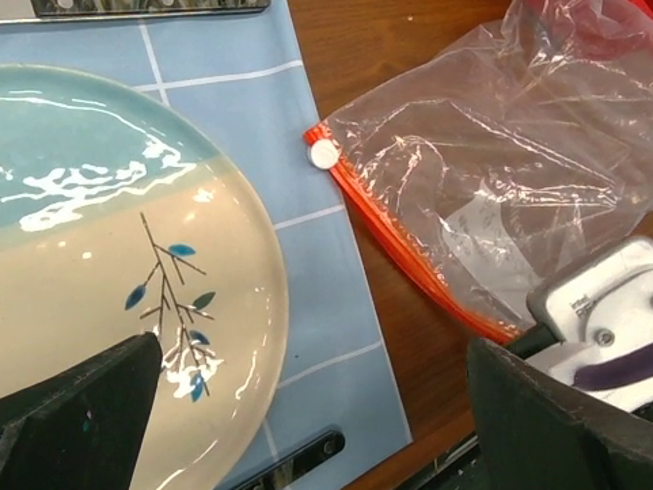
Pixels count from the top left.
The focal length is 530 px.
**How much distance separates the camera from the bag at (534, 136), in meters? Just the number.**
0.331

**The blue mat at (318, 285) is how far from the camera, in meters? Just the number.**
0.296

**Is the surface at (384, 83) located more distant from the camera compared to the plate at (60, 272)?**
yes

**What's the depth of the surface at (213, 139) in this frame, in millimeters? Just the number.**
273

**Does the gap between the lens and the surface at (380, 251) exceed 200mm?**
yes

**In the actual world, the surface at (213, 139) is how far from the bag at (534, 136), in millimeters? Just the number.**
197

